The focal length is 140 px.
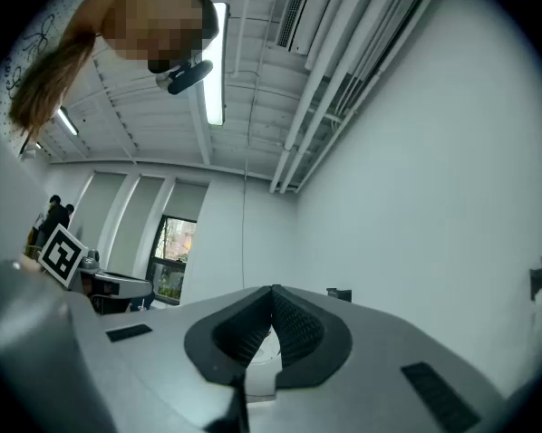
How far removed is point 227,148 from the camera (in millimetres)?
1995

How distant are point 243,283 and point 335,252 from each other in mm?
1288

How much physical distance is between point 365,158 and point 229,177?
2.082 m

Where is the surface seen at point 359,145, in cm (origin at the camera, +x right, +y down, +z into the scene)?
(75.4, -61.0, 97.7)

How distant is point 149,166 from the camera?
2.094 m

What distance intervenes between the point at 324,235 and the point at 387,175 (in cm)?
80.7

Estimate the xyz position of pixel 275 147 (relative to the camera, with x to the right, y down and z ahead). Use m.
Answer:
(0.074, -1.037, 1.921)

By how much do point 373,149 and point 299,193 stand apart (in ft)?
5.202

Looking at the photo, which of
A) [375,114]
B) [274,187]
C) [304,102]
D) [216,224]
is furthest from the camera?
[274,187]

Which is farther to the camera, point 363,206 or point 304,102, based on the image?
point 304,102

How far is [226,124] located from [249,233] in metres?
1.589

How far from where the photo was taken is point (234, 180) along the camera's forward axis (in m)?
2.337

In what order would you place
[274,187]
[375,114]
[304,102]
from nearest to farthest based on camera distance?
[375,114]
[304,102]
[274,187]

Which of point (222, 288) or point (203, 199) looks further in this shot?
point (203, 199)

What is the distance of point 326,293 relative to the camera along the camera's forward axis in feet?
3.526

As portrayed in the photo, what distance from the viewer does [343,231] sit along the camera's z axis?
1.055 meters

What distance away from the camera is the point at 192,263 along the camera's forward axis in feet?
5.585

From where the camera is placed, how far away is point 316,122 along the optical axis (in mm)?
1153

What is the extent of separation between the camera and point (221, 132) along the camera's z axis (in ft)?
5.668

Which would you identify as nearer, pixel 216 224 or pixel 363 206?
pixel 363 206

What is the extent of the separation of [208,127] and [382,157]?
2.046m

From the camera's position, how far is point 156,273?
1.790m

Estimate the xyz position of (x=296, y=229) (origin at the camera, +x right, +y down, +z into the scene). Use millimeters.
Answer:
(418, 213, 2188)
